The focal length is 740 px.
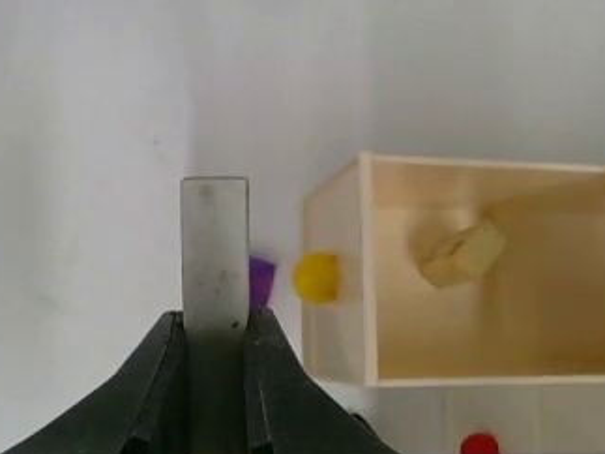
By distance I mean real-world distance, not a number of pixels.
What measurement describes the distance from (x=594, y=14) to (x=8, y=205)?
14.38 inches

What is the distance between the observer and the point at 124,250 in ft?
1.19

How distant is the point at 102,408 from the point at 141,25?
325 mm

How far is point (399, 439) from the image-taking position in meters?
0.39

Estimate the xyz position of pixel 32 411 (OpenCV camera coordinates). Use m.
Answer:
(-0.126, 0.086, 0.336)

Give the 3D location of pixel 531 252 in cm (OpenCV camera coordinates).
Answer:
(9.7, 1.1, 32.3)

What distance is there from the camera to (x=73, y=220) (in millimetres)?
357

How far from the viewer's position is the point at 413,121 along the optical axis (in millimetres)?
420

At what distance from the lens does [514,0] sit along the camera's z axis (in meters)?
0.46

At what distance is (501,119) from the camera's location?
0.44m

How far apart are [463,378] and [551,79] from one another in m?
0.27

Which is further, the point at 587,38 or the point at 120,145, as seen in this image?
the point at 587,38

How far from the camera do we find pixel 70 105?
0.37 metres

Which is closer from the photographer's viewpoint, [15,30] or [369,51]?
[15,30]

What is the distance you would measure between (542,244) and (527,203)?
0.03m

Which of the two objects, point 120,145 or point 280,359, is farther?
point 120,145

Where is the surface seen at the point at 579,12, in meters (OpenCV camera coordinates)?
(0.170, -0.132, 0.467)

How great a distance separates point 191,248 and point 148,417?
49 mm

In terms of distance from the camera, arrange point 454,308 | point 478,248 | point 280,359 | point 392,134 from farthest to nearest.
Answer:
point 392,134
point 454,308
point 478,248
point 280,359

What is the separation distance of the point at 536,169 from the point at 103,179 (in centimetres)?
20.8

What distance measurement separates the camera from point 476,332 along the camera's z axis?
12.37 inches

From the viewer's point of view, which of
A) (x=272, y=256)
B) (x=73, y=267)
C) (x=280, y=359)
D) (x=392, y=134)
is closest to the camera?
(x=280, y=359)

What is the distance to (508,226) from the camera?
32.3 cm
